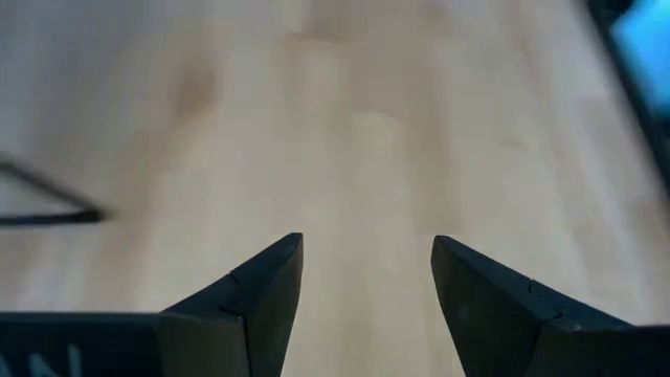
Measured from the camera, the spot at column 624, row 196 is twelve inches away.
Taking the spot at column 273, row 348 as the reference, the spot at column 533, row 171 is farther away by ten inches.
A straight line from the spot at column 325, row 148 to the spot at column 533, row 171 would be eight inches long.
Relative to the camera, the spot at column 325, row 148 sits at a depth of thirteen inches.
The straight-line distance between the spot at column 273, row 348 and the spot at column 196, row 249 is ten inches.
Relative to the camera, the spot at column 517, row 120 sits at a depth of thirteen inches.
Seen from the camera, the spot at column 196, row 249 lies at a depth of twelve inches.
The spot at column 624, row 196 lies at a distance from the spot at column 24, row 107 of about twenty-four inches.
